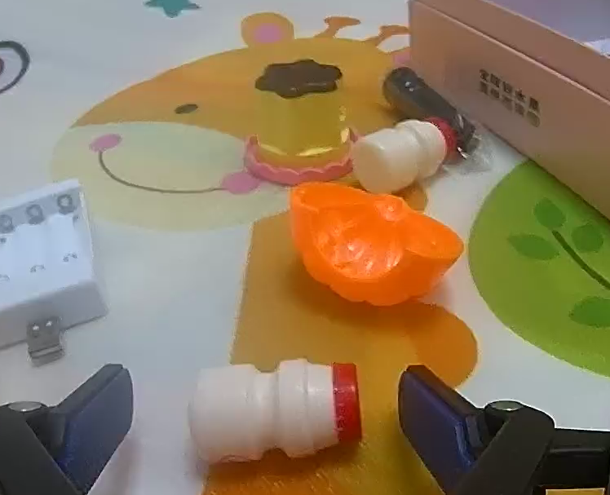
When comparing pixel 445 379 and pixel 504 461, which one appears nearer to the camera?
pixel 504 461

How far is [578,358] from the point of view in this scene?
0.589 feet

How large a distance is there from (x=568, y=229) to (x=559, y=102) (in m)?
0.057

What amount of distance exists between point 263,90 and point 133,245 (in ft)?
0.287

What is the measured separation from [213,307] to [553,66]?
17.6 centimetres

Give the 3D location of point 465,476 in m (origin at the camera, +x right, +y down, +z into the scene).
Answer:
(0.023, 0.032, 0.079)

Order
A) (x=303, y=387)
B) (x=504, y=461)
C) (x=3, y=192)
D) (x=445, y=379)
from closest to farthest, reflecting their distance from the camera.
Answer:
(x=504, y=461), (x=303, y=387), (x=445, y=379), (x=3, y=192)

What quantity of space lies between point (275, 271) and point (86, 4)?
33.8 centimetres

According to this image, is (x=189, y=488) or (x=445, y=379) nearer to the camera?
(x=189, y=488)

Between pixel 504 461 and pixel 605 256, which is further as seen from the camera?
pixel 605 256

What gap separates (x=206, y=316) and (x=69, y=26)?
0.321 m

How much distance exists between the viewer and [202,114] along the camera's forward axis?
13.23 inches

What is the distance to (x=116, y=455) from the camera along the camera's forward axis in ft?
0.534

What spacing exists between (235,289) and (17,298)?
78 mm

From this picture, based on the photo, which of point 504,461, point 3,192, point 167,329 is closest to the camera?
point 504,461

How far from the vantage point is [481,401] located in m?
0.170

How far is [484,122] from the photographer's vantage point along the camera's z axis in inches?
12.14

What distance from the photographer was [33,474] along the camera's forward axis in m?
0.072

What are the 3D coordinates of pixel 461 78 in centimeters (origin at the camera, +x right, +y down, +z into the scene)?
(8.6, -9.1, 31.5)

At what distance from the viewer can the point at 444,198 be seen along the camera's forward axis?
10.01 inches

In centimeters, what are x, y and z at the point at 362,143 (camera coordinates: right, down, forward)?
(2.4, -4.3, 25.0)

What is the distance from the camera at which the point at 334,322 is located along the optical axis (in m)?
0.200

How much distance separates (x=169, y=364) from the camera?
0.190 m
